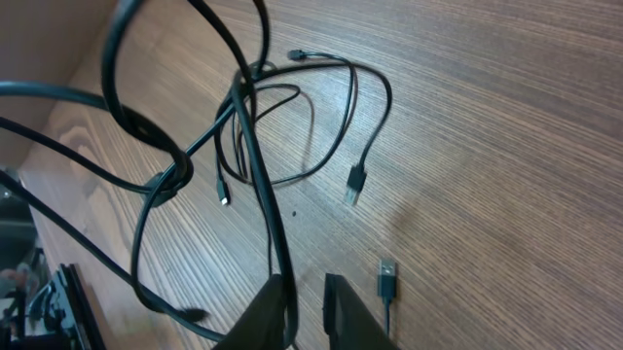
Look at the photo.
How far off is the small plug seen at (357, 175) from the hand's fingertips? Roughly is fine.
Answer:
213 mm
